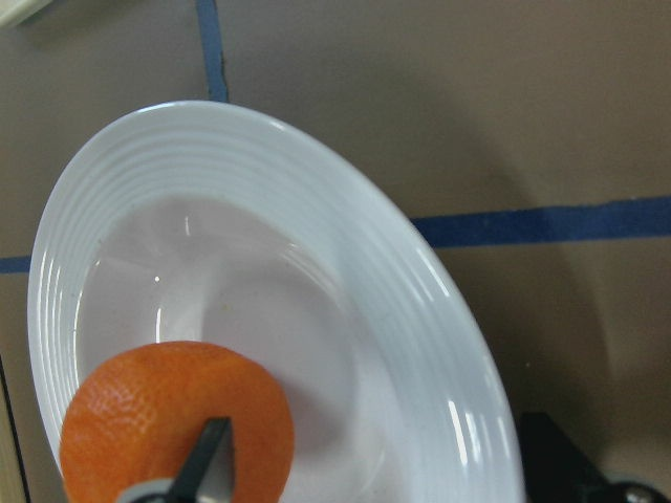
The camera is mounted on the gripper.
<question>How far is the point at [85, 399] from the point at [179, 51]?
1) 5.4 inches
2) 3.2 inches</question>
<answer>1</answer>
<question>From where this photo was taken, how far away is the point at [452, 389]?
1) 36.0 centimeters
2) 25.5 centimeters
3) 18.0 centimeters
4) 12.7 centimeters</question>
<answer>4</answer>
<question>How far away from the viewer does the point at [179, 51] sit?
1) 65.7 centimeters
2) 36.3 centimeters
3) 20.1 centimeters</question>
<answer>3</answer>
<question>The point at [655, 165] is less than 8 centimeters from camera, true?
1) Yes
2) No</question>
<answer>2</answer>
